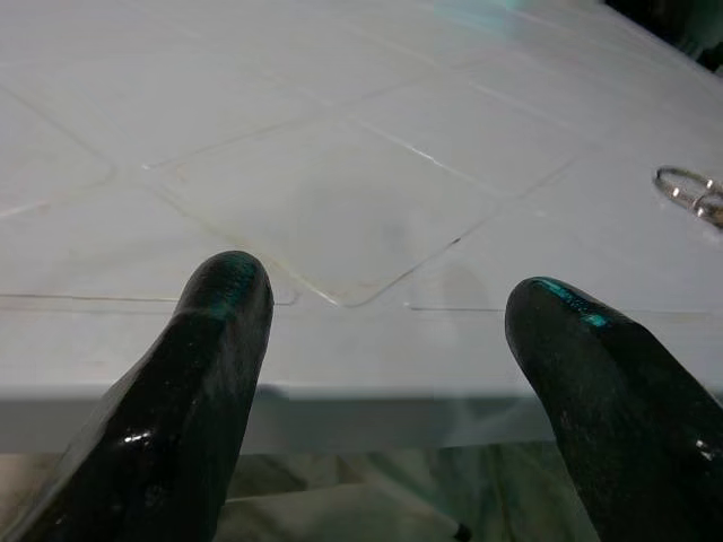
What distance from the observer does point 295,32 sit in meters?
0.310

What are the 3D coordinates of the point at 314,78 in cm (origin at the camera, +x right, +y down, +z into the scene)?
(-3.0, -11.3, 26.5)

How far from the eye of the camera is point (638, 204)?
0.232m

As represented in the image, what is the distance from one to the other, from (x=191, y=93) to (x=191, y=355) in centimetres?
20.1

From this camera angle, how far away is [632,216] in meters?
0.223

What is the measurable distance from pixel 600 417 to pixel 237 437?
6.0 centimetres

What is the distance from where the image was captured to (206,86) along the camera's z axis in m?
0.235

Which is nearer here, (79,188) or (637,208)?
(79,188)

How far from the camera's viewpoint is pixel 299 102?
24.1 cm

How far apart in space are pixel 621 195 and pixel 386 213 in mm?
133

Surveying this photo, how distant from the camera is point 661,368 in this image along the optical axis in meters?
0.067

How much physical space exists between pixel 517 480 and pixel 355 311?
847 millimetres

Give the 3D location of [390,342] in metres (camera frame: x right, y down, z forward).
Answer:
(0.007, 0.022, 0.144)

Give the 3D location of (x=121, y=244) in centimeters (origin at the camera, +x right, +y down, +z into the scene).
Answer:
(-8.1, -0.9, 15.2)

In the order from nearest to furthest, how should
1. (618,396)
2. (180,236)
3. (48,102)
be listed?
(618,396) < (180,236) < (48,102)

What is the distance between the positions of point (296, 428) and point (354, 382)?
23 mm

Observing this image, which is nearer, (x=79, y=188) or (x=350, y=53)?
(x=79, y=188)

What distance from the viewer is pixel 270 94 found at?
0.794 feet

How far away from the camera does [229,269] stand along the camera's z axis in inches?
3.59

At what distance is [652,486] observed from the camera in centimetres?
6.1

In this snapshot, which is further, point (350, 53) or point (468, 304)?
point (350, 53)

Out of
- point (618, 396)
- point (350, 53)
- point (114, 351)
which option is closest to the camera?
point (618, 396)

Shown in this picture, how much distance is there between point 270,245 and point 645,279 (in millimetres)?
153
